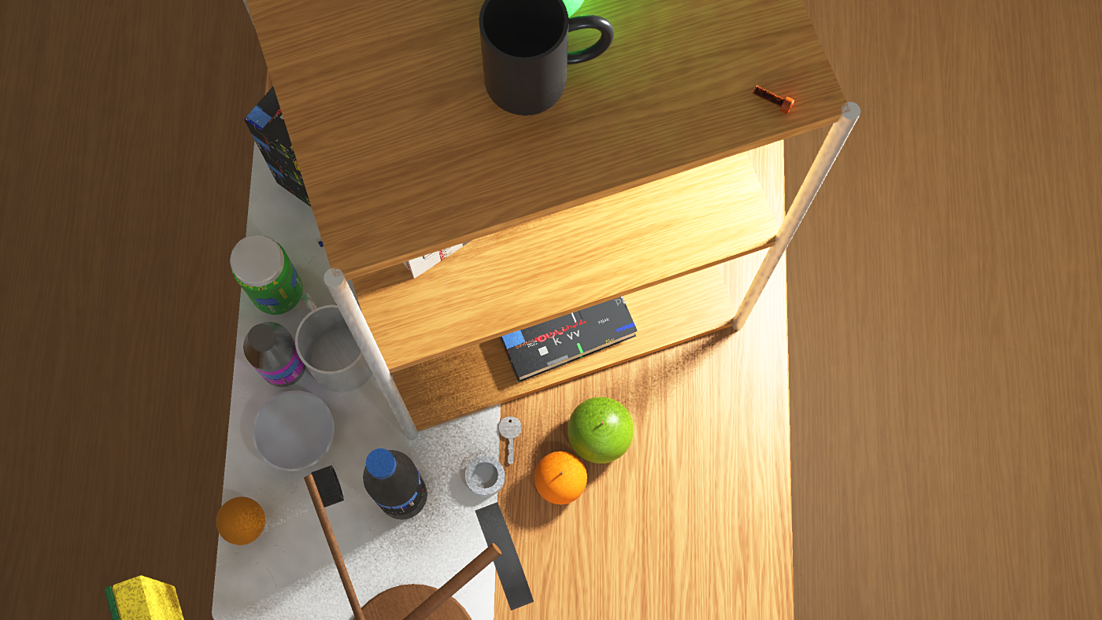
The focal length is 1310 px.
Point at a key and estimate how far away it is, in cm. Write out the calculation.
Location: (510, 433)
Opposite edges: (510, 417), (510, 464)
Size in pixels = 464 − 417 = 47 px
Actual size ≈ 5.8 cm
Depth = focal length × actual size / size in pixels = 1310 × 5.8 / 47 = 161.7 cm
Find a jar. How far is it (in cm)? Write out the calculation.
Location: (266, 274)
Opposite edges: (243, 289), (289, 259)
Size in pixels = √((289 − 243)² + (289 − 259)²) = 55 px
Actual size ≈ 6.5 cm
Depth = focal length × actual size / size in pixels = 1310 × 6.5 / 55 = 154.8 cm
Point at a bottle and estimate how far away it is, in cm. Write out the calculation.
Location: (394, 483)
Opposite edges: (372, 497), (416, 468)
Size in pixels = √((416 − 372)² + (497 − 468)²) = 53 px
Actual size ≈ 5.7 cm
Depth = focal length × actual size / size in pixels = 1310 × 5.7 / 53 = 140.9 cm
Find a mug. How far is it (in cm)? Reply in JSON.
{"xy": [532, 38], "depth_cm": 105.2}
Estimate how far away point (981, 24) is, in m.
2.736
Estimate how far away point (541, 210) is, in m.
1.022
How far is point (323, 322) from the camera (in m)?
1.602
